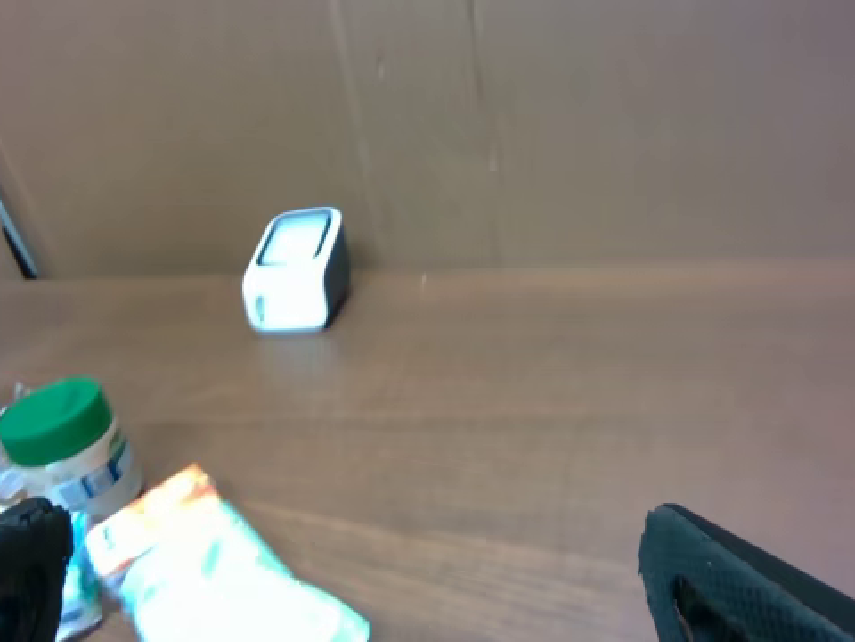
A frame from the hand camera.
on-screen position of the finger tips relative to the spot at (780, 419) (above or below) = below
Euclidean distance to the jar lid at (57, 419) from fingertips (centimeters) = 32
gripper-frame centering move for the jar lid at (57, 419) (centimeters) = 19 left; 13 down
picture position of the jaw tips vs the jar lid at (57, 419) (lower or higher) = lower
